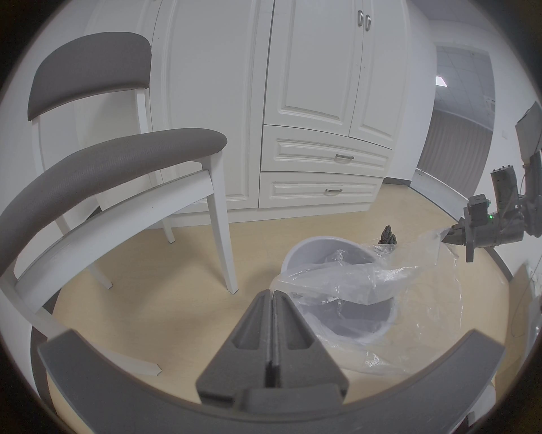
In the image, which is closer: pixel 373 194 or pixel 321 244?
pixel 321 244

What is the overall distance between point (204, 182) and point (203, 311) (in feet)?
1.244

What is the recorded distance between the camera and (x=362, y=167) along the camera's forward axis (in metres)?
0.683

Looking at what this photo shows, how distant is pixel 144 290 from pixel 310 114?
88.6cm

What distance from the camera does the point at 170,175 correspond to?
0.495 m

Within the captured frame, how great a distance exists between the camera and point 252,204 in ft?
2.209

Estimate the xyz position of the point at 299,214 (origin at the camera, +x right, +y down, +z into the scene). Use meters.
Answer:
(0.158, -0.020, 0.790)

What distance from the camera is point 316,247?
324 millimetres

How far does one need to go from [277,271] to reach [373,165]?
29.91 inches

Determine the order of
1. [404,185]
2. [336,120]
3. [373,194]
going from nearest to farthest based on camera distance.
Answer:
[336,120], [373,194], [404,185]

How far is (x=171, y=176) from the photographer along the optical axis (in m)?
0.498

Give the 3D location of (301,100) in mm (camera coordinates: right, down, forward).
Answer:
(115, -437, 449)

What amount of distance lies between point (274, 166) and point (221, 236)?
40.8 centimetres

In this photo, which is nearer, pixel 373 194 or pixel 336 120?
pixel 336 120

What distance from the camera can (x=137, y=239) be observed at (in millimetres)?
545

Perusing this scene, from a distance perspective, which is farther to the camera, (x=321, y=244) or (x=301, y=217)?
(x=301, y=217)

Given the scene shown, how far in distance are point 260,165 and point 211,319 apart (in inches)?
22.18

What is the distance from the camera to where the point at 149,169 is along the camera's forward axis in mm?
111

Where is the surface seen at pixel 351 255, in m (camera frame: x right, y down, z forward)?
(0.192, 0.089, 0.315)

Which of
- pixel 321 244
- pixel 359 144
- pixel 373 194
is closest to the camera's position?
pixel 321 244

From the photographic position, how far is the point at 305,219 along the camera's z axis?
2.604 feet

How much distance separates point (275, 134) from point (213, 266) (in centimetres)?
54.2

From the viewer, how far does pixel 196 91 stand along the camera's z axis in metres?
0.353
